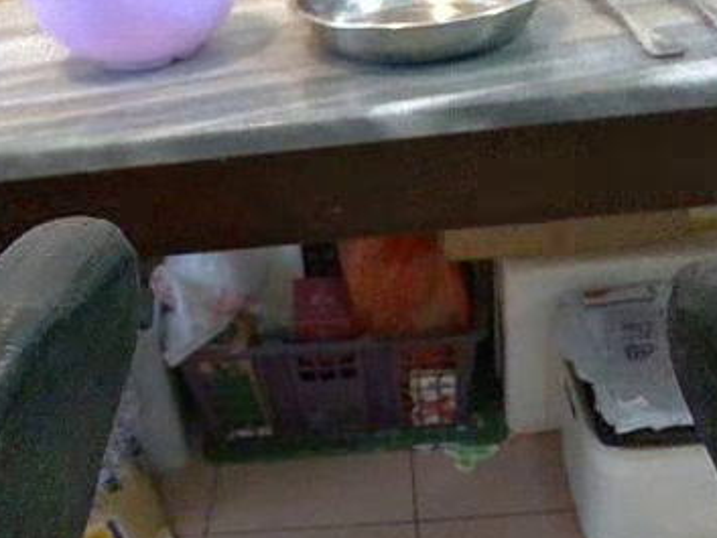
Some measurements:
From the viewpoint, point (261, 392) is farther than point (7, 478) by approximately 110 cm.
Point (462, 340) lies at a distance from point (165, 352) of about 39 cm.
Along the camera's viewing axis, point (449, 419) is 119 cm out.
The distance from point (449, 419) to point (614, 459) is 32 cm.
Between point (165, 352) and point (614, 459), the object deeper in the scene is point (165, 352).
From the lens, point (462, 340) is about 110 cm away.
